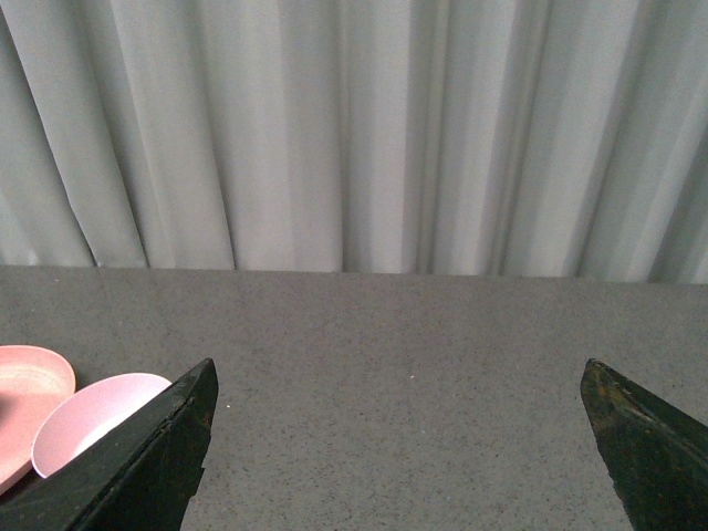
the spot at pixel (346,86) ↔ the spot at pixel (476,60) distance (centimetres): 17.2
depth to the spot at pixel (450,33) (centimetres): 56.5
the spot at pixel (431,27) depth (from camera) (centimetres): 55.1
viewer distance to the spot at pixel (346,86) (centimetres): 59.3
